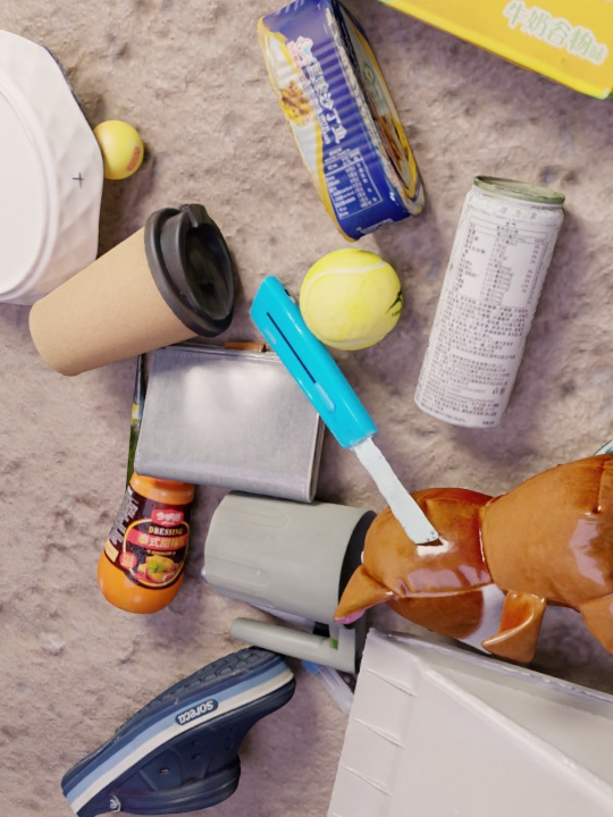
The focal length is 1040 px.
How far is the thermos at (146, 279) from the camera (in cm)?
72.3
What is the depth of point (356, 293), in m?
0.638
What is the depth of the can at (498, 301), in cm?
63.6
